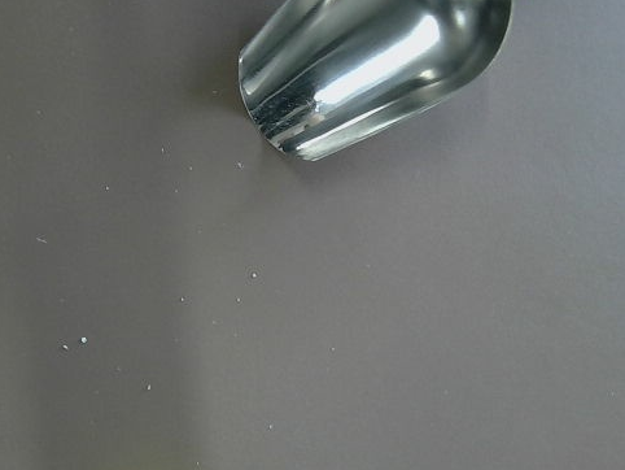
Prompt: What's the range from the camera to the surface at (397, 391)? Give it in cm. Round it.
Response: Estimated at 35 cm.

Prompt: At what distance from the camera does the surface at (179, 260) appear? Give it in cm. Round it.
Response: The depth is 34 cm.

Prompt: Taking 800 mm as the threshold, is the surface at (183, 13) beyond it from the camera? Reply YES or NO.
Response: NO.

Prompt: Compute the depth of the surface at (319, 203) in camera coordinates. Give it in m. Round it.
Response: 0.34 m.

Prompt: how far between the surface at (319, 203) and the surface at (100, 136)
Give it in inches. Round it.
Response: My estimate is 5 in.

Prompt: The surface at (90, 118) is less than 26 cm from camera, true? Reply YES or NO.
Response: NO.

